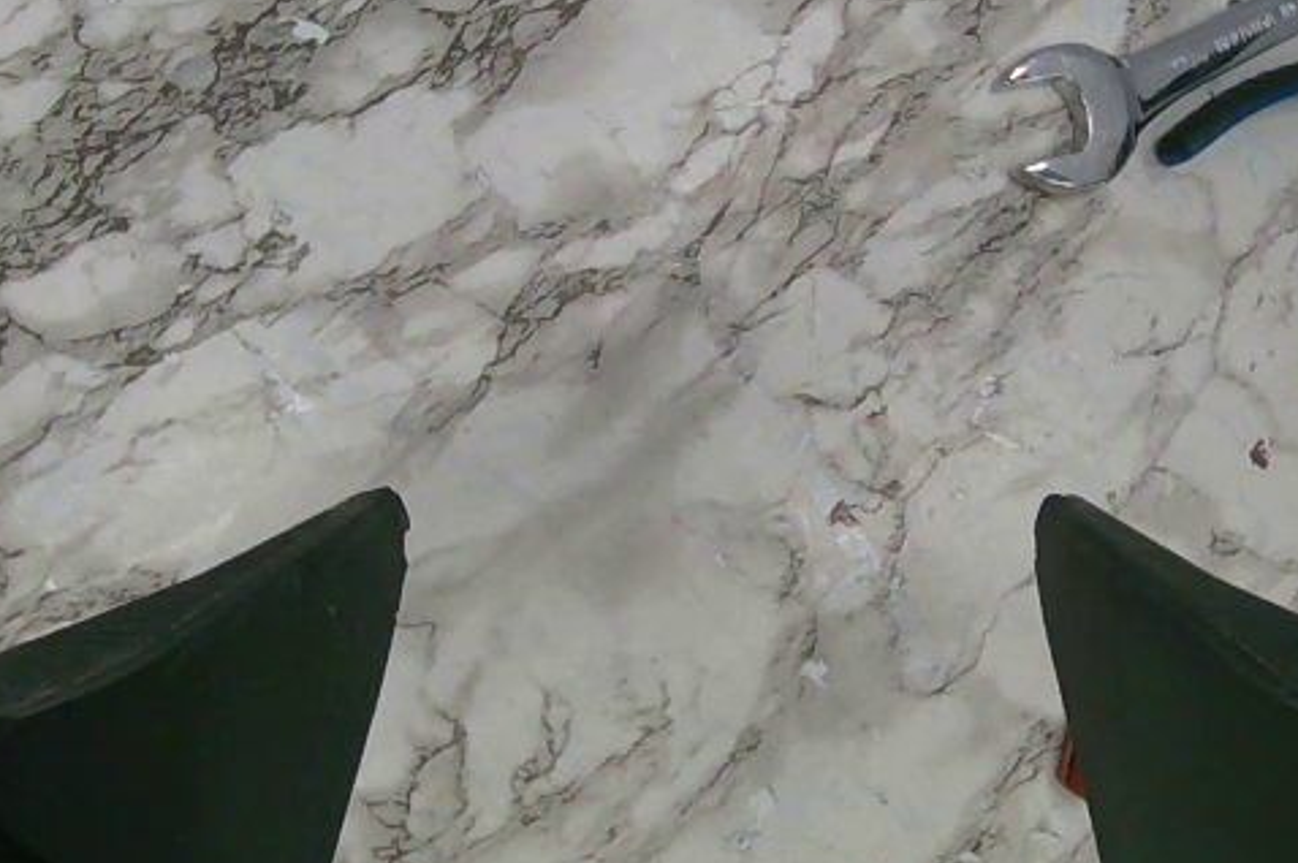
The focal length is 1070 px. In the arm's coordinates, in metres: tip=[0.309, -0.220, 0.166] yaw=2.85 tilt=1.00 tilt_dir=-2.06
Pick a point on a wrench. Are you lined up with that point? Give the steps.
Wrench: pixel (1111, 93)
Where the gripper would land if lowered vertically: (581, 507)
Offset right in the image ≈ 0.164 m
Offset up in the image ≈ 0.131 m
Image right, in the arm's axes = (cos(yaw), sin(yaw)) = (cos(2.85), sin(2.85)) = (-0.958, 0.287)
Image up, in the arm's axes = (-sin(yaw), cos(yaw)) = (-0.287, -0.958)
Move = offset right × image right + offset up × image up = 0.164 × (-0.958, 0.287) + 0.131 × (-0.287, -0.958) = (-0.195, -0.078) m
Goal = tip + move = (0.309, -0.220) + (-0.195, -0.078) = (0.114, -0.298) m
Length of the move = √((-0.195)² + (-0.078)²) = 0.210 m
Lined up (within 0.02 m)? 0.210 ≥ 0.02, so no
